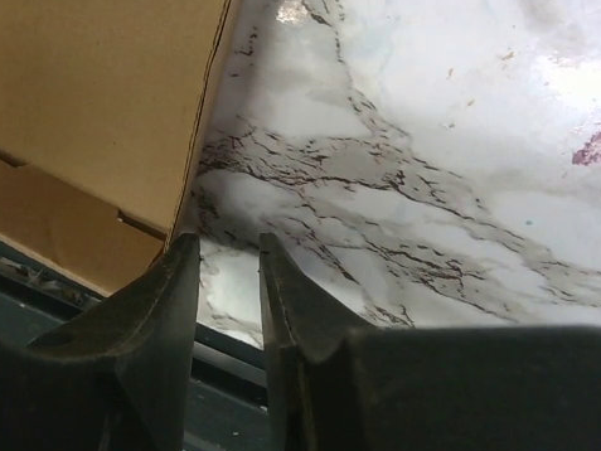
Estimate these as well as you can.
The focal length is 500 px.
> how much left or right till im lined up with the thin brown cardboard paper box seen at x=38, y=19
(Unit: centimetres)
5.2 left
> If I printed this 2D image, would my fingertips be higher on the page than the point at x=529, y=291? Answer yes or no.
yes
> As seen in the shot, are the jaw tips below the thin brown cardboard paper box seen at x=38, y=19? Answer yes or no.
yes
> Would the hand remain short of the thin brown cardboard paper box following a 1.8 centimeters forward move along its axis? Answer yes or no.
yes
